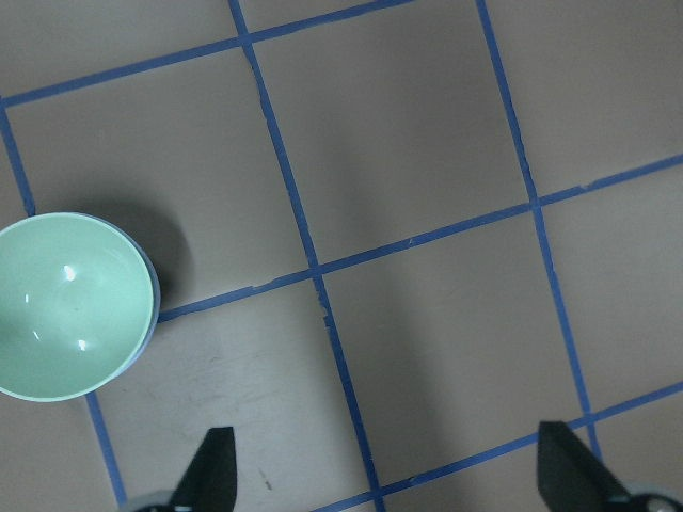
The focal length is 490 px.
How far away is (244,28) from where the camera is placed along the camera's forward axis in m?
0.485

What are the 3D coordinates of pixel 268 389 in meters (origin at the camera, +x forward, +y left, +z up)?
(0.495, 0.076, -0.132)

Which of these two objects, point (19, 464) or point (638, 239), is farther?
point (638, 239)

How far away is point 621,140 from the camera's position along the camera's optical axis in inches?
20.97

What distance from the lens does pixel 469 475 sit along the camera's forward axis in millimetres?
521

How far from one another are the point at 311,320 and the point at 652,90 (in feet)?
1.457

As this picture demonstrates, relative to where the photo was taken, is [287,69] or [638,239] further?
[638,239]

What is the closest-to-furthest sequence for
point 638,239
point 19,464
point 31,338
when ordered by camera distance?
point 31,338 < point 19,464 < point 638,239

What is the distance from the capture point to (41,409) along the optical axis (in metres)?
0.471

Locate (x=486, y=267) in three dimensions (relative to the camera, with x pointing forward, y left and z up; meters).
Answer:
(0.519, -0.149, -0.010)

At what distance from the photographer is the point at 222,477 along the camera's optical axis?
0.131 meters

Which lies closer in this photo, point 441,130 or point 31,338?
point 31,338

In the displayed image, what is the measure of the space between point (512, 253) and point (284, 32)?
0.324 m

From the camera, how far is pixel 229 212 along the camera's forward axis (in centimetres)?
48.7

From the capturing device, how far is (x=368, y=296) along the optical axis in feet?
1.656

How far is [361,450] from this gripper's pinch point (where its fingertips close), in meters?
0.374

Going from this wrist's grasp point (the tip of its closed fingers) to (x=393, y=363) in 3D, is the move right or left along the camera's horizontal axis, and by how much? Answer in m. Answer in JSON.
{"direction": "right", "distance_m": 0.038}

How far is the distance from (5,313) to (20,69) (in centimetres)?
22.8

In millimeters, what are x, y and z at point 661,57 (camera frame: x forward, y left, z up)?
(535, -344, 219)

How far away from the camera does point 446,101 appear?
1.672 feet

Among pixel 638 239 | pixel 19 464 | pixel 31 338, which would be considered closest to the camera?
pixel 31 338

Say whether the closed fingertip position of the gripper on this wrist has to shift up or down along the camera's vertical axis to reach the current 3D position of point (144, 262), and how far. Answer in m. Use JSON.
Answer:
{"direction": "up", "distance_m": 0.053}

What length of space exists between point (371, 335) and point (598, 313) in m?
0.248

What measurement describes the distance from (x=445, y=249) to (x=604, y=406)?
24.9cm

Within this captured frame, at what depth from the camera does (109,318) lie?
18.30 inches

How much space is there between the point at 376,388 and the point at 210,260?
0.211 meters

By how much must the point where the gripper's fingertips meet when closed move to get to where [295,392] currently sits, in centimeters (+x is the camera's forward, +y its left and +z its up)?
(33.8, 6.2, -7.7)
